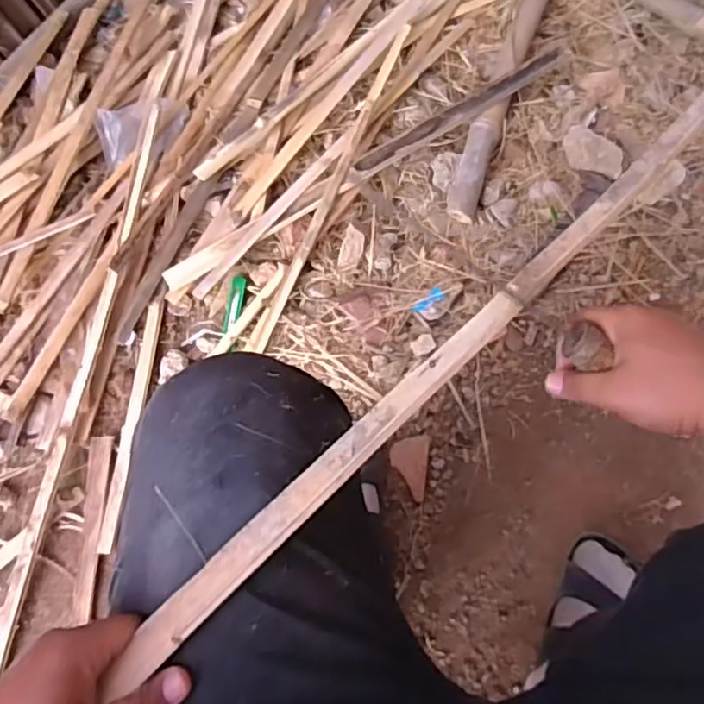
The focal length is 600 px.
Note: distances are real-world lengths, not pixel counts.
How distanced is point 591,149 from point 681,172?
0.480ft

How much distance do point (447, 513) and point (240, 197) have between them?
55.7cm

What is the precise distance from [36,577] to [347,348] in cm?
49.5

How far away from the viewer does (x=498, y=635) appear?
77.2cm

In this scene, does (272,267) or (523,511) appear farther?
(272,267)

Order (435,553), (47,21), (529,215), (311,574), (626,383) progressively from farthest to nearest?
(47,21) > (529,215) > (435,553) > (311,574) > (626,383)

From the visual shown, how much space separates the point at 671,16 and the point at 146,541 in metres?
1.08

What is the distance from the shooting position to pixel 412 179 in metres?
0.94

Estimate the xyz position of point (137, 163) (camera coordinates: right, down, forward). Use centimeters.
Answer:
(-34.9, -31.5, 95.8)

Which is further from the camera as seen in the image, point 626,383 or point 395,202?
point 395,202

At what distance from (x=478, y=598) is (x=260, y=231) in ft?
1.87

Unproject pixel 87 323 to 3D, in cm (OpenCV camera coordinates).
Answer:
(-38.8, -5.3, 91.7)

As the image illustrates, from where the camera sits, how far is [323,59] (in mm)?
1004

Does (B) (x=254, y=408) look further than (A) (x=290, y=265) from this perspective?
No

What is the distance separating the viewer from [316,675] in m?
0.43

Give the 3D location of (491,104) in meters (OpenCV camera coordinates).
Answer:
(0.223, -0.399, 0.891)

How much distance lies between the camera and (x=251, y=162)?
0.97 metres

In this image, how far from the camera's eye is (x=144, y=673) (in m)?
0.41

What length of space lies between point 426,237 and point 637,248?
316 mm

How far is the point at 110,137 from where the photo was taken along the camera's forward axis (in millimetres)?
962

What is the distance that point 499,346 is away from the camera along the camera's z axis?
0.84 metres

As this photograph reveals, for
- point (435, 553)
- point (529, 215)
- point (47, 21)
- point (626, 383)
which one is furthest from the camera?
point (47, 21)

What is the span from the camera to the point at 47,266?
948mm
